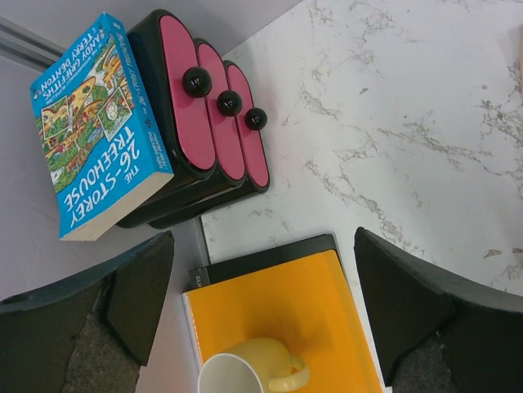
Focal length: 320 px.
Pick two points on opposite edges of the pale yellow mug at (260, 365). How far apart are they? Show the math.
Actual size: about 12.0 cm
Endpoints: (203, 365), (306, 365)
Size in the image = 306 - 203 = 103 px
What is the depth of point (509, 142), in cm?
31.6
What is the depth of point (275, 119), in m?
0.454
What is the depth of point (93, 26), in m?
0.330
